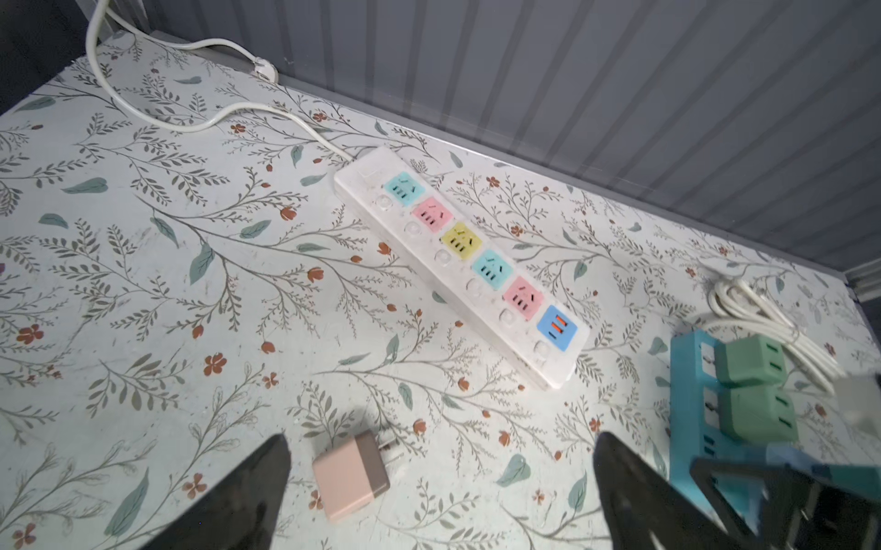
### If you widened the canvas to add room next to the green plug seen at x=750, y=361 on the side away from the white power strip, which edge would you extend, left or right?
right

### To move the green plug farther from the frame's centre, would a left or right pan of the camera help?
left

